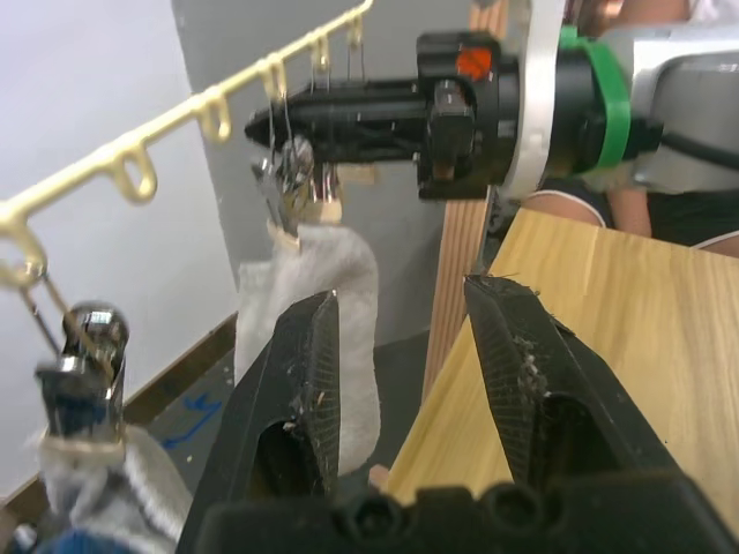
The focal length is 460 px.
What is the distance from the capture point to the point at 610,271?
47.0cm

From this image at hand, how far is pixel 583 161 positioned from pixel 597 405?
0.145 metres

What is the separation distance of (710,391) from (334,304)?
385mm

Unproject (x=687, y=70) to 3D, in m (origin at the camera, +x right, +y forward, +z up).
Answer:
(0.115, 0.163, 0.074)

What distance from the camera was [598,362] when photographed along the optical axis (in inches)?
2.75

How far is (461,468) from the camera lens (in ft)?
0.984

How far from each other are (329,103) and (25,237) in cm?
11.2

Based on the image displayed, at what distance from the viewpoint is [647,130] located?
0.175 meters

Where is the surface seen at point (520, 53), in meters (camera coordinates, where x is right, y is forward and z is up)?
(0.056, 0.173, 0.084)

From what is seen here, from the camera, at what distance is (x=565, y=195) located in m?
0.779

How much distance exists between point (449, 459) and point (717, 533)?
0.896 ft

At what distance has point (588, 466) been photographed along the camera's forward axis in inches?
2.53

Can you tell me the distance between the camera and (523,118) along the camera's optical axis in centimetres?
17.1

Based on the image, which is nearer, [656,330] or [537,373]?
[537,373]

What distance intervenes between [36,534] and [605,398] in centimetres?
105.4

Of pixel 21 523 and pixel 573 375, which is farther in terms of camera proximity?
pixel 21 523

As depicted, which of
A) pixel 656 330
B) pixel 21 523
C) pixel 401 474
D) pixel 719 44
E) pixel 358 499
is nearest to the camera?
pixel 358 499

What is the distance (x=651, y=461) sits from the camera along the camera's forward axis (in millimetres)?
62

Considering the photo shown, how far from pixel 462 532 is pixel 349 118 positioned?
15.6cm

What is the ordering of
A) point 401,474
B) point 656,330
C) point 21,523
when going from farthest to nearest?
point 21,523 → point 656,330 → point 401,474

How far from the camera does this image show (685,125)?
0.551 feet

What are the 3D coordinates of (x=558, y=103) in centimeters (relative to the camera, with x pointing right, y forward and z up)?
(7.0, 17.1, 6.5)

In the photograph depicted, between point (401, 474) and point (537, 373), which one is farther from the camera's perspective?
point (401, 474)
